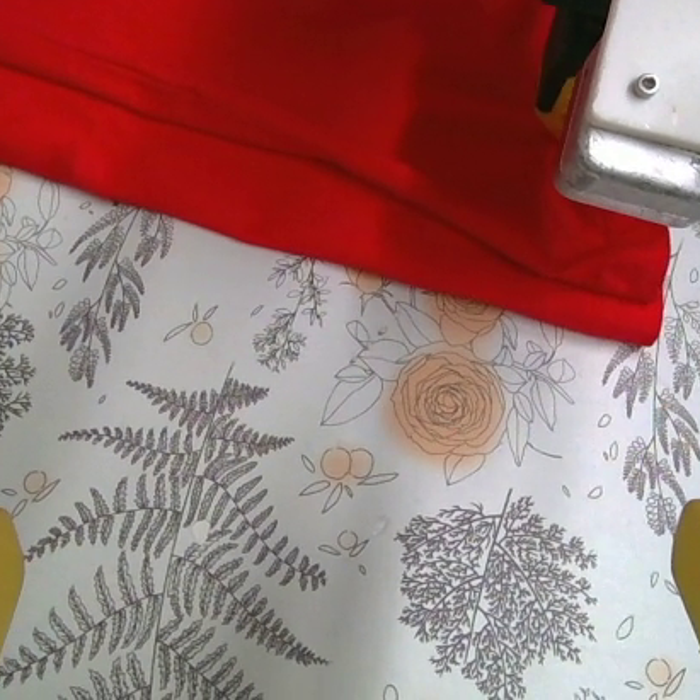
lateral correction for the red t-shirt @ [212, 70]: Left
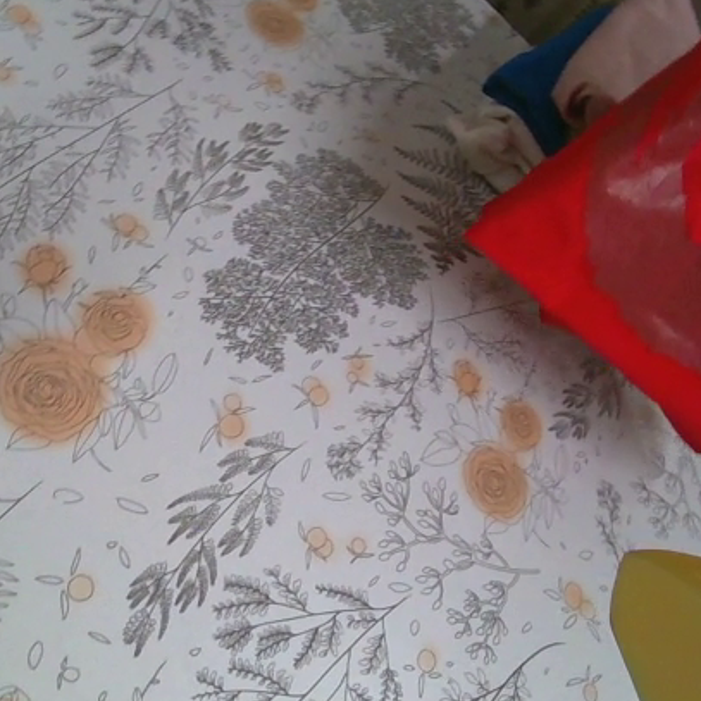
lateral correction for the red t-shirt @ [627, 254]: Right
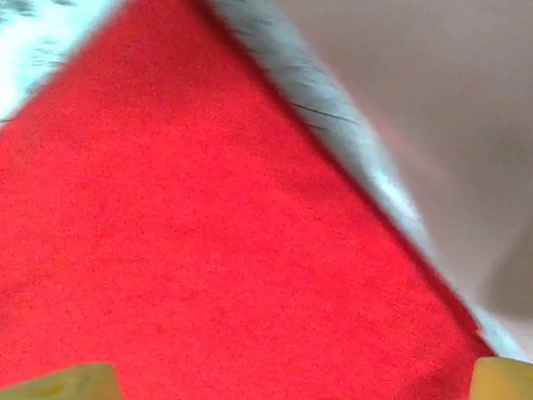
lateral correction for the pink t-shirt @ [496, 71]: Right
